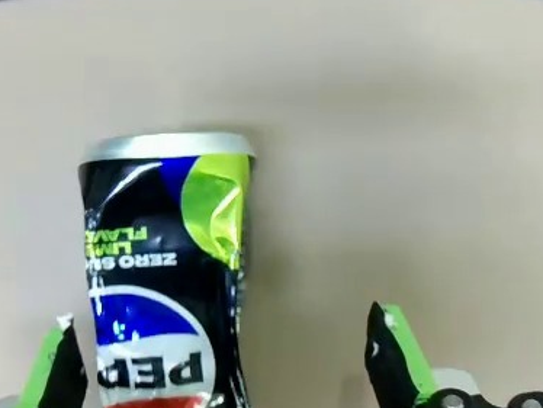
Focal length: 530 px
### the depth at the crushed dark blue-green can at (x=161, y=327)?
Approximately 127 mm.

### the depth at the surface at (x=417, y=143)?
Approximately 170 mm.

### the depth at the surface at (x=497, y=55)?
Approximately 169 mm.

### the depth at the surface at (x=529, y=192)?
Approximately 171 mm.

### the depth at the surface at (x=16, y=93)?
Approximately 165 mm.

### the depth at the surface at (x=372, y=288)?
Approximately 172 mm.

